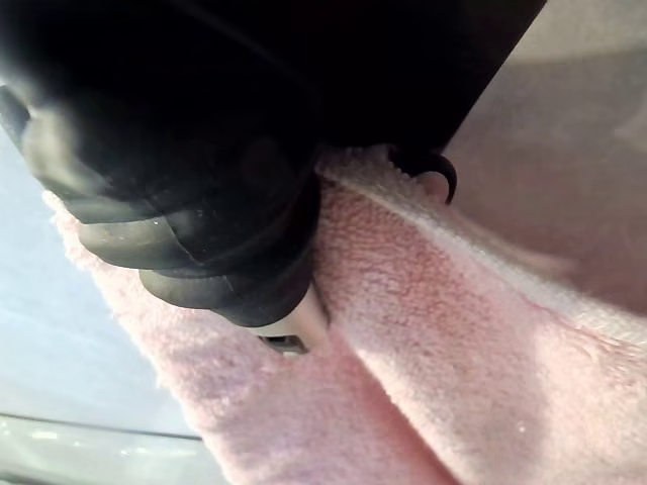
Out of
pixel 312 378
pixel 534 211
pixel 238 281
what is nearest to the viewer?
pixel 238 281

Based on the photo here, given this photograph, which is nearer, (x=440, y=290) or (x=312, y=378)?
(x=440, y=290)

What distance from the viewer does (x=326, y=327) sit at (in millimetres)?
95

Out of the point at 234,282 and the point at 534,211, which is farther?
the point at 534,211

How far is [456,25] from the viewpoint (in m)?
0.062

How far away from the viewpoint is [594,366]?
92mm

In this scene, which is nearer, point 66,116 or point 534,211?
point 66,116

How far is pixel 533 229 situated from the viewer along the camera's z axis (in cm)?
8.7

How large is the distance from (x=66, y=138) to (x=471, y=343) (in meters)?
0.119

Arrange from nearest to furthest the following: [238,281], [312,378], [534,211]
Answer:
[238,281] → [534,211] → [312,378]

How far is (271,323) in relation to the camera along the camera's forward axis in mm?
84

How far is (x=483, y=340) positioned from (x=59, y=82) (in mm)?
119

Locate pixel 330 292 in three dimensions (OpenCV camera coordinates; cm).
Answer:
(0.5, 1.2, 9.5)

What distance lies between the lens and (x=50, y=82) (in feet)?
0.199

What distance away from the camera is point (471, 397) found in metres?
0.109

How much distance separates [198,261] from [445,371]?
3.32 inches

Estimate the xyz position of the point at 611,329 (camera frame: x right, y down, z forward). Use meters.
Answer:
(0.087, 0.022, 0.087)

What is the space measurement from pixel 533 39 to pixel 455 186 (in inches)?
1.38

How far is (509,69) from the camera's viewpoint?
7.2 centimetres

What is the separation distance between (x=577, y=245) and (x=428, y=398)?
0.068 meters

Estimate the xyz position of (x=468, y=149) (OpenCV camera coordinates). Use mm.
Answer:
(41, -28, 81)

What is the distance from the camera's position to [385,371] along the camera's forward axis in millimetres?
97

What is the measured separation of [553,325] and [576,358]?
15 mm
